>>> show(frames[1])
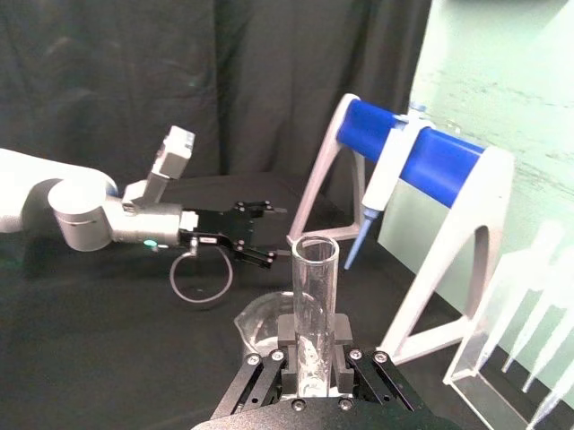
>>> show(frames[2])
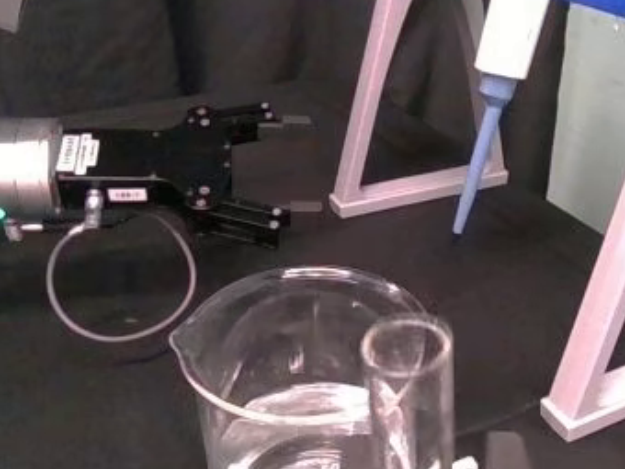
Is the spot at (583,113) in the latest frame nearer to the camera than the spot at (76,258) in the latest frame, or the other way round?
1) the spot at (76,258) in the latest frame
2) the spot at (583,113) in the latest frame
1) the spot at (76,258) in the latest frame
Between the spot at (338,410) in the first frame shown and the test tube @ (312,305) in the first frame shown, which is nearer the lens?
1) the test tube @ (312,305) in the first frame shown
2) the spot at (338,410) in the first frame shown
2) the spot at (338,410) in the first frame shown
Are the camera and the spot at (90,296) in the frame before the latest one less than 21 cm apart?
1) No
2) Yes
1) No
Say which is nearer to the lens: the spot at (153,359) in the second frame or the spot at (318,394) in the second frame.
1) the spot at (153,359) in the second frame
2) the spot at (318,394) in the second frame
2) the spot at (318,394) in the second frame
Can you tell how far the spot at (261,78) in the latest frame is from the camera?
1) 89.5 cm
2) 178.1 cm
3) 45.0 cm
1) 89.5 cm
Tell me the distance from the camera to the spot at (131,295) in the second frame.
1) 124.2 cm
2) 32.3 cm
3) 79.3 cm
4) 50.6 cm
4) 50.6 cm
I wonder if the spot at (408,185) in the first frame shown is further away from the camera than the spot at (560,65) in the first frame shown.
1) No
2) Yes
2) Yes
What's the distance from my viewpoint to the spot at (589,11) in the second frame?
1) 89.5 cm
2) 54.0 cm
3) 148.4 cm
1) 89.5 cm
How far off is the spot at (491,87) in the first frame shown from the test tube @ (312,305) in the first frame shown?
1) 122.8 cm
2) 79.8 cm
2) 79.8 cm
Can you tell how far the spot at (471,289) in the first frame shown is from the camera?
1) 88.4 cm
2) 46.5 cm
2) 46.5 cm
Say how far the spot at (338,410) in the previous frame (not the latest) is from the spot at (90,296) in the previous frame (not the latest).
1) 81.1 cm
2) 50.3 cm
2) 50.3 cm
